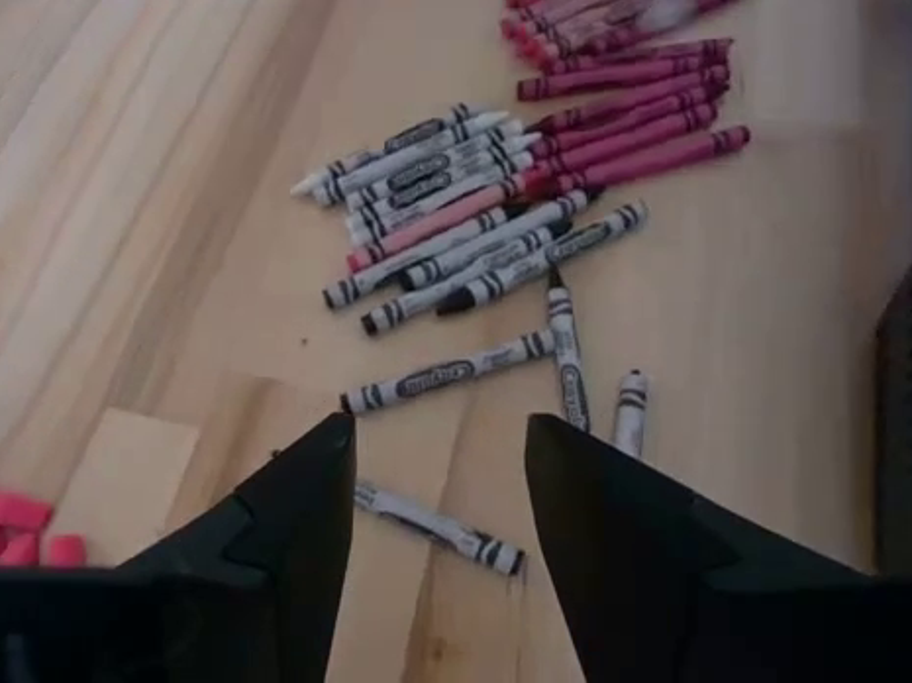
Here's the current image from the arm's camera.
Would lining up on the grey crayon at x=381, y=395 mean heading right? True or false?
false

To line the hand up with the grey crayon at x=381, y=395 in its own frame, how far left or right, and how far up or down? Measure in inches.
left 0.5 in, then down 1.6 in

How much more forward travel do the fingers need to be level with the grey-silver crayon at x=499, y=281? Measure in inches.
5.3 in

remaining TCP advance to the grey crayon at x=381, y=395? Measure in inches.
4.3 in

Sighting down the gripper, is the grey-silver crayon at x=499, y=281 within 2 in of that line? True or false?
true

